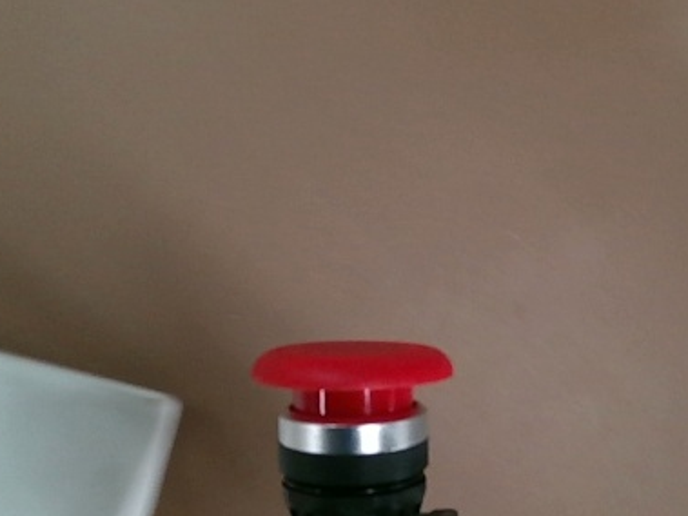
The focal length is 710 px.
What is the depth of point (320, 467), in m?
0.13
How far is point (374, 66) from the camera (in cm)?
39.8
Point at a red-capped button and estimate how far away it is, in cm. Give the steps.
Position in the image: (362, 382)
Edge pixels: (260, 381), (432, 381)
Size in pixels = 432 - 260 = 172 px
Physical size ≈ 3.3 cm
Distance = focal length · physical size / size in pixels = 710 · 3.3 / 172 = 13.6 cm
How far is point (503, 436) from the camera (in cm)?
40.8
